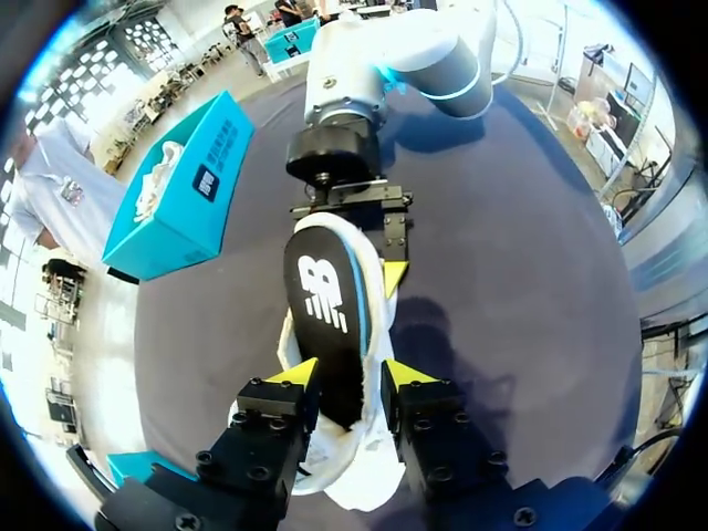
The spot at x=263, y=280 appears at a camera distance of 30 centimetres.
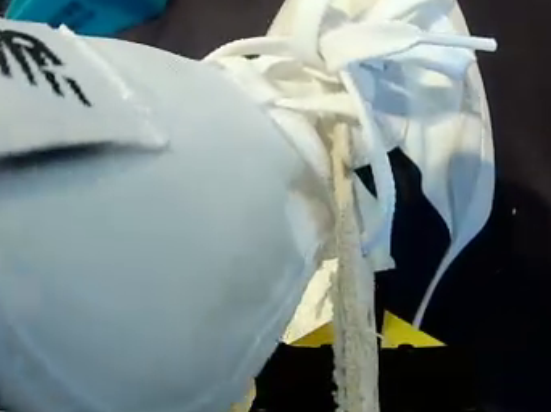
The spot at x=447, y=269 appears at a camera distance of 18 centimetres.
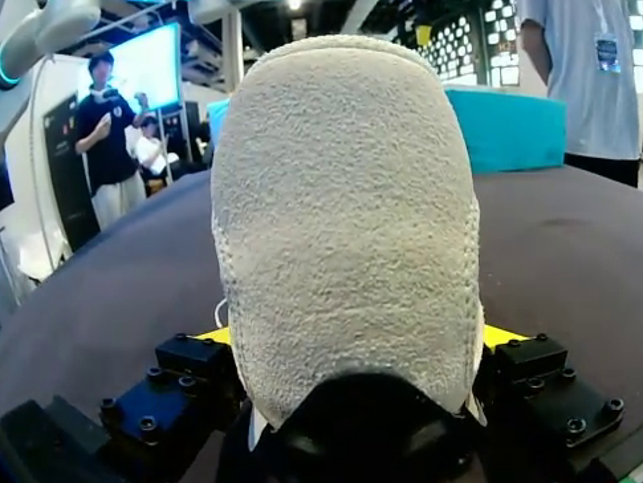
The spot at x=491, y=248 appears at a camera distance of 19 centimetres.
